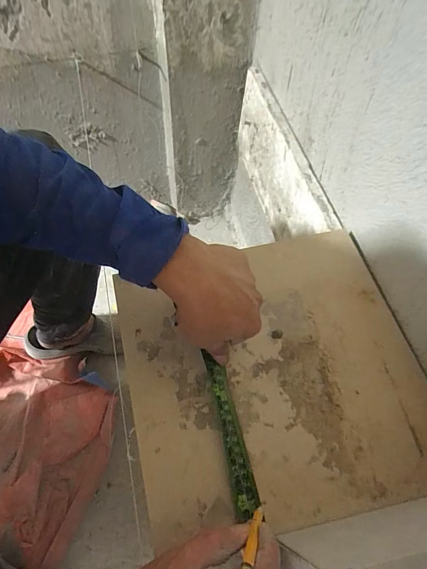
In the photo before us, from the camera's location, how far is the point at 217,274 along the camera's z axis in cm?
25.1

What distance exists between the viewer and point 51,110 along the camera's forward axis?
0.709 metres

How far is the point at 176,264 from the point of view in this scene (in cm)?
24.4

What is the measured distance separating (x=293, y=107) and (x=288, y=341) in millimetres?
386

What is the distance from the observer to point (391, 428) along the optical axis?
1.061ft

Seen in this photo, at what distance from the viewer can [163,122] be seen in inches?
30.20

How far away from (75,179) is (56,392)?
1.886 feet

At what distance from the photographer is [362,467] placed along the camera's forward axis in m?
0.302

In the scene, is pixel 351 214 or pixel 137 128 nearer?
pixel 351 214

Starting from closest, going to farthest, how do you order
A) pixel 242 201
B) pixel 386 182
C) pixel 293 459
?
pixel 293 459 → pixel 386 182 → pixel 242 201

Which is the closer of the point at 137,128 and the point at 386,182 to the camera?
the point at 386,182

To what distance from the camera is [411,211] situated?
0.353 meters

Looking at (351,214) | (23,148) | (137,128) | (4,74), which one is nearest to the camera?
(23,148)

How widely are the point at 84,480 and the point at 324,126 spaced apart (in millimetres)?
725

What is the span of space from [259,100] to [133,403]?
0.569m

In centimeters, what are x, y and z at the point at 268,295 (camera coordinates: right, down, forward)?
(6.1, 1.5, 39.0)

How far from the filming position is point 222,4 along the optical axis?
1.929 feet

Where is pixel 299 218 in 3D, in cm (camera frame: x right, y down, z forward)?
(12.9, -9.6, 54.5)

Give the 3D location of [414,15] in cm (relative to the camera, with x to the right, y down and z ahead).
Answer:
(17.1, -22.8, 33.7)

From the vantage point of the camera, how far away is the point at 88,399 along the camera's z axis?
2.244 ft

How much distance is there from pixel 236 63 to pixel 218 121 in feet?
0.351

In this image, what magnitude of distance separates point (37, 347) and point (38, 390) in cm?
9.5

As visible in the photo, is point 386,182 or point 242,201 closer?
point 386,182
